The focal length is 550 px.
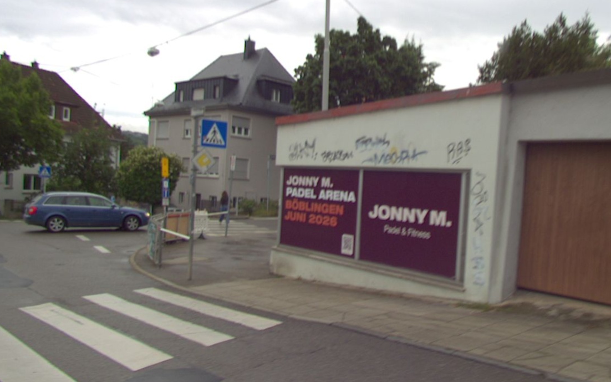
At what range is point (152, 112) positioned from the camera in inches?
1956

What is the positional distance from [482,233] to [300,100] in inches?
1331

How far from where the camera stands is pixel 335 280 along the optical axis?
10938 millimetres

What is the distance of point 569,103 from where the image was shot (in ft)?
24.8

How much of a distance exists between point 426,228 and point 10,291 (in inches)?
273

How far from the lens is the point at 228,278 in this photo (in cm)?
1161

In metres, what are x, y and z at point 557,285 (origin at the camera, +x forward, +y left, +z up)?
(7.77, -3.69, -1.34)

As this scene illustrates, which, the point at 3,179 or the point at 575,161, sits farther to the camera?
the point at 3,179

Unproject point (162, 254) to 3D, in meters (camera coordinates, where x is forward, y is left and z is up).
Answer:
(15.81, 3.92, -1.71)

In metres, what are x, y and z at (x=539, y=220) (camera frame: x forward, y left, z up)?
(8.04, -3.54, -0.44)

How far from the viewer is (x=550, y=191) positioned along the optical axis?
7945 millimetres

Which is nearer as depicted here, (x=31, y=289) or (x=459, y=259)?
(x=459, y=259)

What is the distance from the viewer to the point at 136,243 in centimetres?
1867

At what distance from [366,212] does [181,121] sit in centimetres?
3861

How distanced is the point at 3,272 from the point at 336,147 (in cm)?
717

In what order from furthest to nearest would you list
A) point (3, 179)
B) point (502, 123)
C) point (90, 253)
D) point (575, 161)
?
point (3, 179), point (90, 253), point (502, 123), point (575, 161)

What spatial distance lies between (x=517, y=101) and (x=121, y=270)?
29.6 ft

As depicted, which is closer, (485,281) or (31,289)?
(485,281)

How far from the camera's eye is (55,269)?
41.3ft

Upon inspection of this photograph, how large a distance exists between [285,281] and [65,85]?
49.8 metres

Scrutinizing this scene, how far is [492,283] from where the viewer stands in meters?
8.24

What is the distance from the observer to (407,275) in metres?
9.61

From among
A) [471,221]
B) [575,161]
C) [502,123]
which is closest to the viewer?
[575,161]
